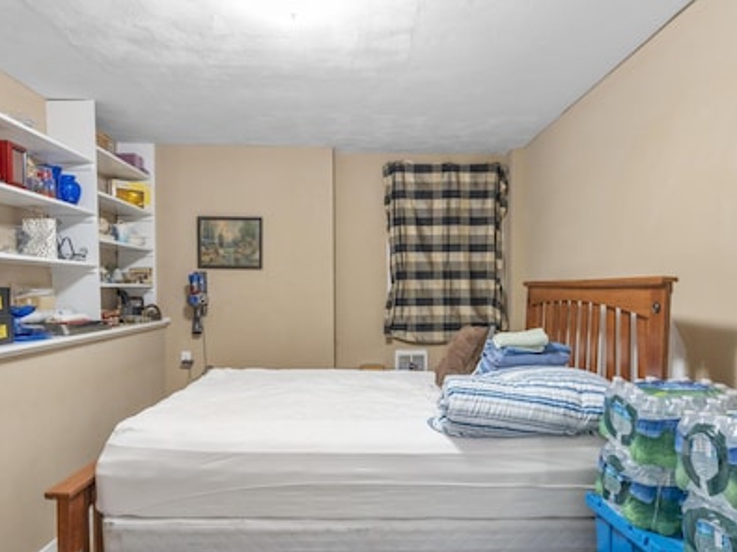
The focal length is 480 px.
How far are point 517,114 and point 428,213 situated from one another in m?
1.13

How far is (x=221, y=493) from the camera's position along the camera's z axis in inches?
65.5

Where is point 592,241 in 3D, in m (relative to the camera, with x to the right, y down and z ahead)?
(1.34, -0.20, 2.98)

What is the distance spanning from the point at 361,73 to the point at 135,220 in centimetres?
235

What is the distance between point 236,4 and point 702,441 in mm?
2212

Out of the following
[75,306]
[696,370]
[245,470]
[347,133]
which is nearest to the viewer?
[245,470]

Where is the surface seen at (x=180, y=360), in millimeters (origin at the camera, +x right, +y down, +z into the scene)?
(-1597, 725, 3965)

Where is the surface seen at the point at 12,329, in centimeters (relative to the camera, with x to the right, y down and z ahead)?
(-166, 25, 216)

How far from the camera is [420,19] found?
7.12ft

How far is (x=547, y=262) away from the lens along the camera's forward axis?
3658 mm

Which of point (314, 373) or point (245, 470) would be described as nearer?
point (245, 470)

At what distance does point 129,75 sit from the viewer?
2707 mm

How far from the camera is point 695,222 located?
2.08 metres

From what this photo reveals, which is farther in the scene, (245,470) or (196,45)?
(196,45)

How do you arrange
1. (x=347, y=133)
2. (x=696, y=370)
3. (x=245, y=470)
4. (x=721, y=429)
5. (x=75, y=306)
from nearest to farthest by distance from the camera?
(x=721, y=429) < (x=245, y=470) < (x=696, y=370) < (x=75, y=306) < (x=347, y=133)

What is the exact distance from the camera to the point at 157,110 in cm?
324

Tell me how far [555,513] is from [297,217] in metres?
2.98

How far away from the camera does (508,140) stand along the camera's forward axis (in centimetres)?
400

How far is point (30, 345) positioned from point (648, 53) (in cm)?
319

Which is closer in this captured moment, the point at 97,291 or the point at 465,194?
the point at 97,291

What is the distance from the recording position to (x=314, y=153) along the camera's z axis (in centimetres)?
408

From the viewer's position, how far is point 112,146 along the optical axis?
3.77 meters

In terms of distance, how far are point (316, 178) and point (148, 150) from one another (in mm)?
1381
